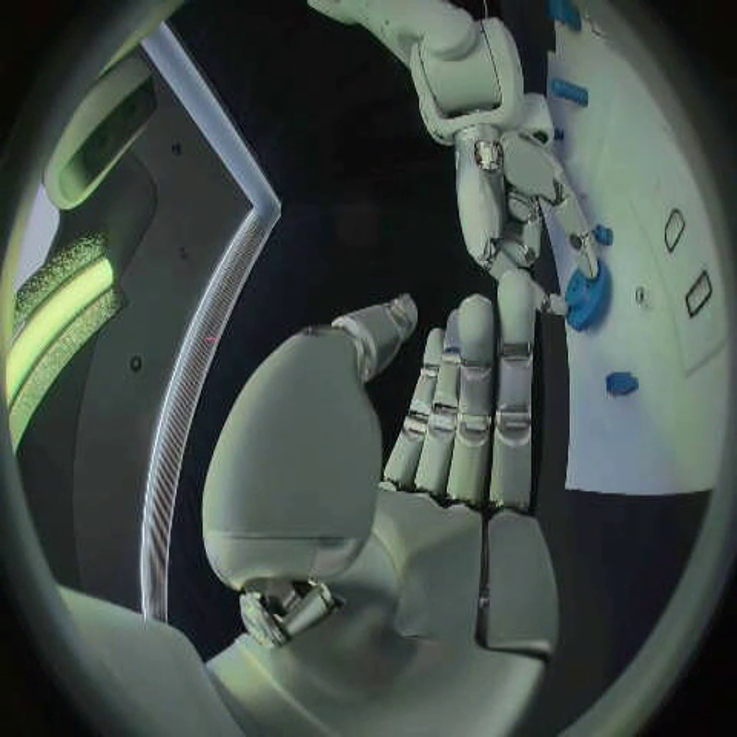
<question>Camera-to-point at (260,237) range?</question>
<answer>Approx. 4.8ft</answer>
<question>The point at (228,243) — depth?</question>
<answer>Approx. 4.1ft</answer>
<question>Estimate the real-world distance between the point at (260,237) and the point at (228,284).</question>
<answer>Approx. 1.5ft</answer>
<question>The point at (228,284) is how far from the camera?</question>
<answer>Approx. 4.0ft</answer>
<question>Tell me the distance from the viewpoint to the point at (215,275).</question>
<answer>Approx. 3.8ft</answer>
